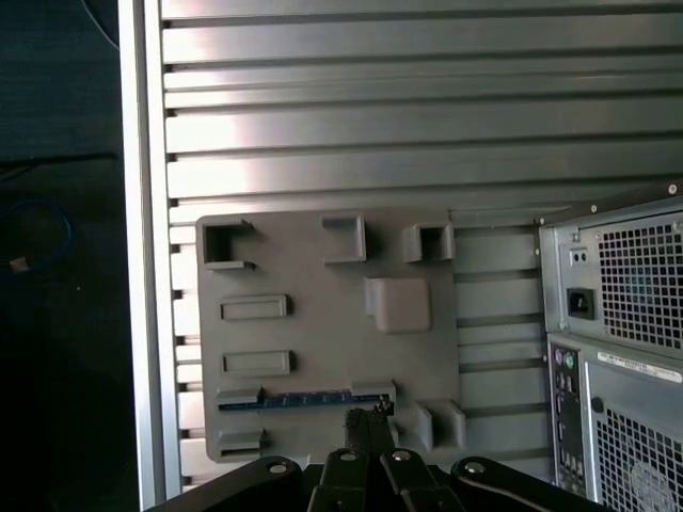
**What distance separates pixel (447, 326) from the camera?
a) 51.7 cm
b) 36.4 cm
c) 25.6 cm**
b

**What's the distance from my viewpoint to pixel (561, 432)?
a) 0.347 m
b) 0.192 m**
a

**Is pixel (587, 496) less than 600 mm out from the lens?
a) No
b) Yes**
b

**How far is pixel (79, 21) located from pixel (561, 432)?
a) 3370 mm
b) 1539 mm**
b

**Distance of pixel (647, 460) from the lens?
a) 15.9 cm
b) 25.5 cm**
b

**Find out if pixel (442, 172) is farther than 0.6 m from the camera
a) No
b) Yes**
a

